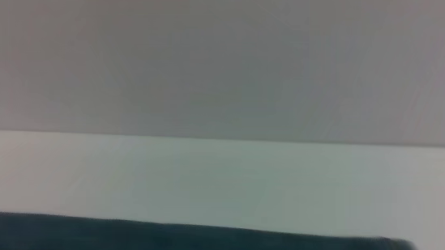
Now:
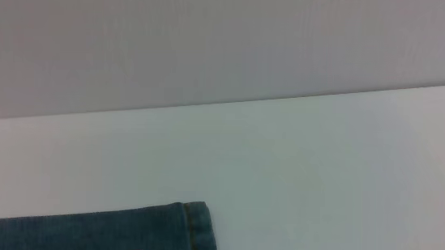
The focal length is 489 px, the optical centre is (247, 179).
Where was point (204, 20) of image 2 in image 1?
[434, 69]
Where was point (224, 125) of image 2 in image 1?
[424, 169]
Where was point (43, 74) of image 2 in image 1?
[269, 104]
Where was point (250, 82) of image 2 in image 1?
out of view
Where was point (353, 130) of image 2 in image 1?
out of view
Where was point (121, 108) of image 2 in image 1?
[323, 141]
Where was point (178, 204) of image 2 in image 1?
[386, 239]
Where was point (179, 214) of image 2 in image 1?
[388, 249]
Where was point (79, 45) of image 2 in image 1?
[310, 83]
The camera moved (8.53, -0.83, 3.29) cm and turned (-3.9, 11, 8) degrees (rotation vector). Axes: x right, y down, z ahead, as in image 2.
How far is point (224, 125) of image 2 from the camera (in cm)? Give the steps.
Match in image 1: (424, 169)
Lens distortion: small
Corrected for the turn = (424, 169) rotated by (3.9, -11, -8) degrees = (319, 120)
Parallax in x = 319 − 224 = 95 px
Pixels from centre = 319 − 247 = 72 px
Depth = (focal length × move right − pixels from centre × move ahead) ÷ parallax = (489 × 8.53 − 72 × 3.29) ÷ 95 = (4171.17 − 236.88) ÷ 95 = 3934.29 ÷ 95 = 41.4 cm
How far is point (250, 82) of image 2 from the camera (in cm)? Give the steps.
Match in image 1: out of view, so can't triangulate
Depth ≈ 42.4 cm
